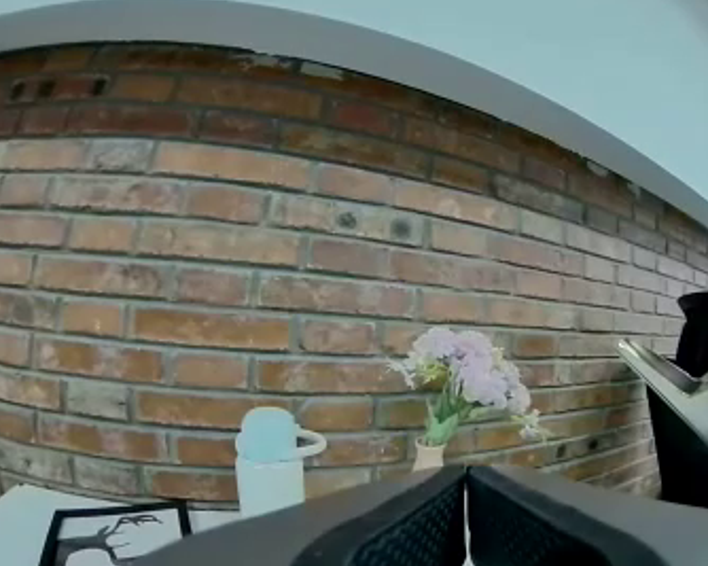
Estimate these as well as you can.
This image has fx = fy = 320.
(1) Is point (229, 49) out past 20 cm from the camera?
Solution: Yes.
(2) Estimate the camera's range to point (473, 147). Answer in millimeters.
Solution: 520 mm.
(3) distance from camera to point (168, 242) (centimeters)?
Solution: 45 cm.
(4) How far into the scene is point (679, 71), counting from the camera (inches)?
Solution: 18 in.
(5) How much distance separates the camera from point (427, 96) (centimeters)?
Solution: 51 cm.
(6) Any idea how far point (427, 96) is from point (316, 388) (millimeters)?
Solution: 508 mm.
